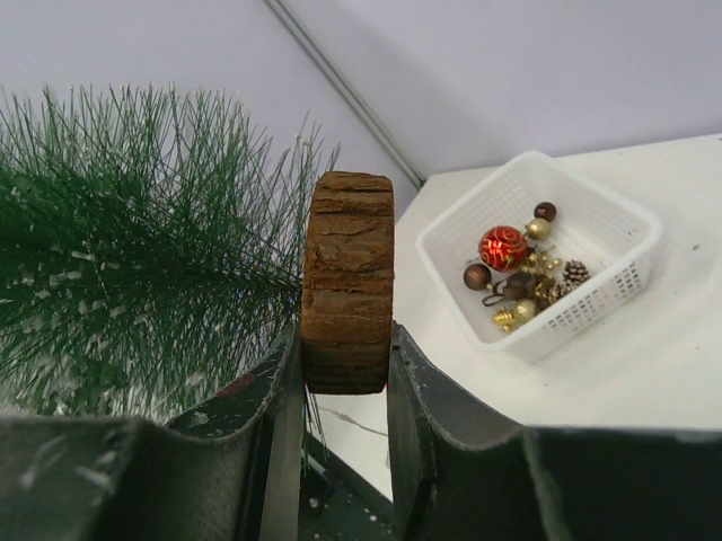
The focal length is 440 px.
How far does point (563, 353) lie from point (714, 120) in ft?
1.412

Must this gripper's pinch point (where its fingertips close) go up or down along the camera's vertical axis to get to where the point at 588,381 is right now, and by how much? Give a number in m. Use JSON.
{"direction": "down", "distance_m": 0.113}

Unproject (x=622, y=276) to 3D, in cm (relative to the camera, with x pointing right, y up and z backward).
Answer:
(31.5, -0.3, -52.8)

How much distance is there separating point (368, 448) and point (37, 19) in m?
0.932

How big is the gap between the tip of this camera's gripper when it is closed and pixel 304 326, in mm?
28

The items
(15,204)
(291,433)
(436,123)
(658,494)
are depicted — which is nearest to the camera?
(658,494)

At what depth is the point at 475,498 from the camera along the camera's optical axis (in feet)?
0.163

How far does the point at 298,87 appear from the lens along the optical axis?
1.039 m

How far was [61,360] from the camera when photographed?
0.150m

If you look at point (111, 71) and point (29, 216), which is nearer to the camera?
point (29, 216)

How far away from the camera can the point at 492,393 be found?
62.8cm

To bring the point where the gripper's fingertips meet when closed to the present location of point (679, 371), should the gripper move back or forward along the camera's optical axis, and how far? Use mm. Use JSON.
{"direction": "forward", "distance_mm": 335}

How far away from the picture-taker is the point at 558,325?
0.556 m

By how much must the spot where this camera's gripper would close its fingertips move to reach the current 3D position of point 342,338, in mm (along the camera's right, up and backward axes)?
(-1, 2, 26)

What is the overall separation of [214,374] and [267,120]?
946mm

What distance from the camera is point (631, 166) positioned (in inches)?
28.69

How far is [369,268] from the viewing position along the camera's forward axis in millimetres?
125

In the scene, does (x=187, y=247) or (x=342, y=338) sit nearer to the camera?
(x=342, y=338)

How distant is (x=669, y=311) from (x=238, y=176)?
56.7 centimetres

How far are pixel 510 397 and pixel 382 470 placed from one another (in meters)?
0.222

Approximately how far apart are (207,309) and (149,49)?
0.915 metres

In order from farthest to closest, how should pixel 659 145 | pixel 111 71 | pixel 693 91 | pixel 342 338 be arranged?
pixel 111 71 → pixel 659 145 → pixel 693 91 → pixel 342 338

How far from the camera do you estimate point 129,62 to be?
0.849m

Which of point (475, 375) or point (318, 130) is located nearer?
point (475, 375)

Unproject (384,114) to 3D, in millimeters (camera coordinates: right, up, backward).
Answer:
(58, 400, -1105)

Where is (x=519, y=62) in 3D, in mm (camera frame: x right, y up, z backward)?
(279, 372, -770)

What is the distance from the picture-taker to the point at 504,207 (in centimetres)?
80.1
